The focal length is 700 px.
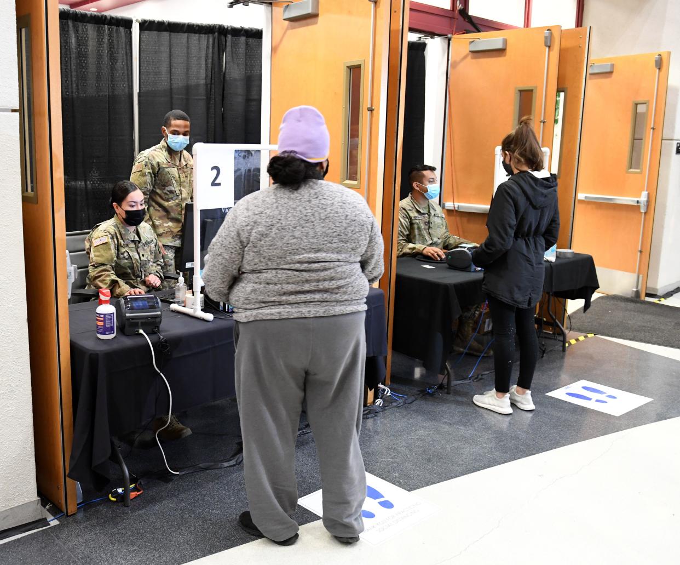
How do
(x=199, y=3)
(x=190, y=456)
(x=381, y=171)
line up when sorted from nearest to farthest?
1. (x=190, y=456)
2. (x=381, y=171)
3. (x=199, y=3)

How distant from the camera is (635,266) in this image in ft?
20.2

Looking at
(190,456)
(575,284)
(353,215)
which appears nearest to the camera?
(353,215)

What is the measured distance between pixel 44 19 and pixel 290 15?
74.9 inches

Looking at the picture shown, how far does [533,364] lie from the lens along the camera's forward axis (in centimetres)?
344

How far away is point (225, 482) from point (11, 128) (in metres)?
1.44

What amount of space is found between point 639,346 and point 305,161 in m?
3.58

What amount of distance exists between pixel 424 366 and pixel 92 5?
179 inches

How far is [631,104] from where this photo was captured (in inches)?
233

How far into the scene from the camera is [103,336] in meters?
2.35

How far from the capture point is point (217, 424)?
318 cm

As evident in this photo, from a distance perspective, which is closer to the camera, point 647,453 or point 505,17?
point 647,453

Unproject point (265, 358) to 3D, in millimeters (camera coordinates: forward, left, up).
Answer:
(1980, 211, -217)

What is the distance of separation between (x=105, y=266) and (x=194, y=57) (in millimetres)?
2417

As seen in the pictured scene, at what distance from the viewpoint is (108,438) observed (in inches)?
88.6

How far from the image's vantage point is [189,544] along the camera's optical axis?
2.20 metres

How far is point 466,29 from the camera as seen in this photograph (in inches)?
202

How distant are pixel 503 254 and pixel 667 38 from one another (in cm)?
407

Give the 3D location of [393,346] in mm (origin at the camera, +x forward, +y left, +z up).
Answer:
(3754, -288, -346)

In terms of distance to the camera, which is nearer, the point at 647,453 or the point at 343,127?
the point at 647,453

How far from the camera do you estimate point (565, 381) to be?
3947mm

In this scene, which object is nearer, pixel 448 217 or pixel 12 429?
pixel 12 429

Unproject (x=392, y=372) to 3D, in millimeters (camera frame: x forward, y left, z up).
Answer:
(4031, -303, -521)
